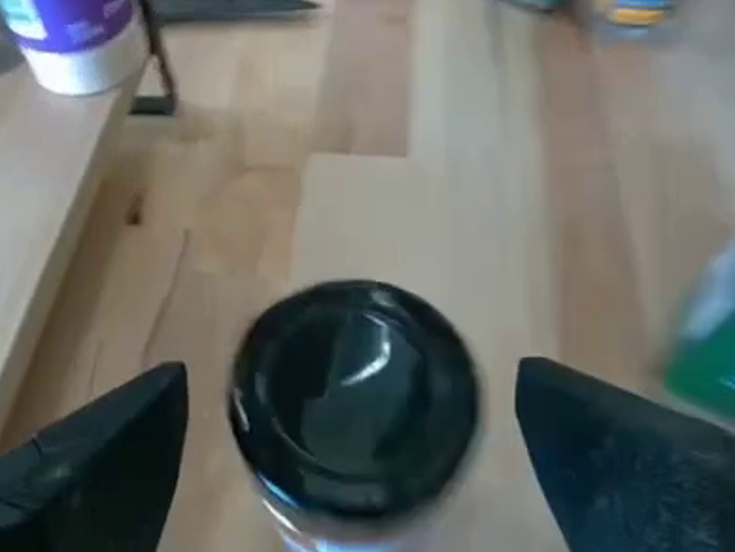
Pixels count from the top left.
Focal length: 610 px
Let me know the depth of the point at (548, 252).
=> Its depth is about 24.6 centimeters.
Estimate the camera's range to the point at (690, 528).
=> Roughly 7.0 centimeters from the viewpoint.
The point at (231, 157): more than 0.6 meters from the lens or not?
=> nope
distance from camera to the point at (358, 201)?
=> That's 25.7 centimeters.
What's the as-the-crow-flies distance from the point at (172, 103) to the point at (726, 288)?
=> About 23.4 centimeters.
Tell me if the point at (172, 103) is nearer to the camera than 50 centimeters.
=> yep
